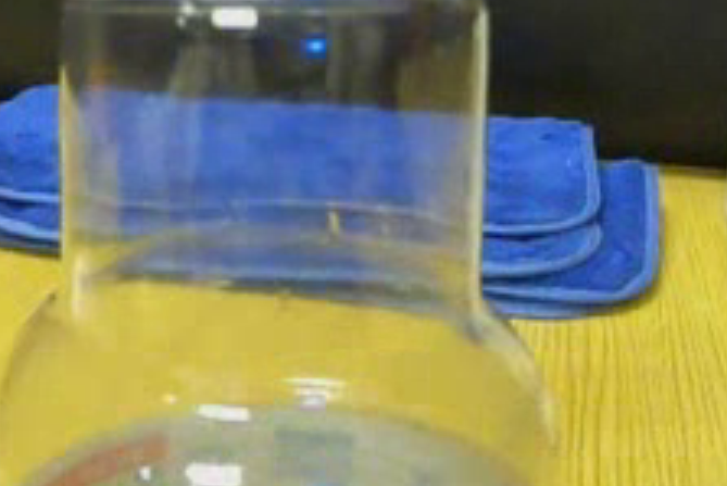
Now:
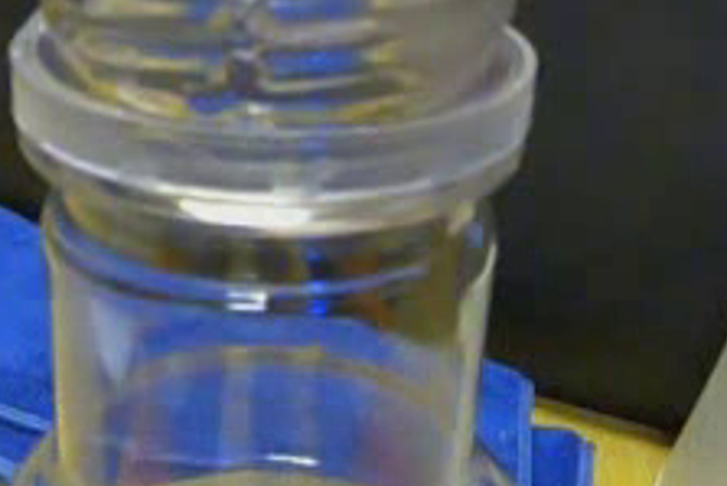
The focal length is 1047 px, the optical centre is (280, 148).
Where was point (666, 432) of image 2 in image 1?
[720, 165]
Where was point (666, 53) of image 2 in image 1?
out of view
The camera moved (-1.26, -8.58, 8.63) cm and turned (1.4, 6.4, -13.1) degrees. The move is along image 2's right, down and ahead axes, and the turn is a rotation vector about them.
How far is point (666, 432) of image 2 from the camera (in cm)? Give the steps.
Match in image 1: (720, 165)
Lens distortion: too large to triangulate
Depth ≈ 50.4 cm
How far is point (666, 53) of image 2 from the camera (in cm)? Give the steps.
Match in image 1: out of view, so can't triangulate
Depth ≈ 44.9 cm
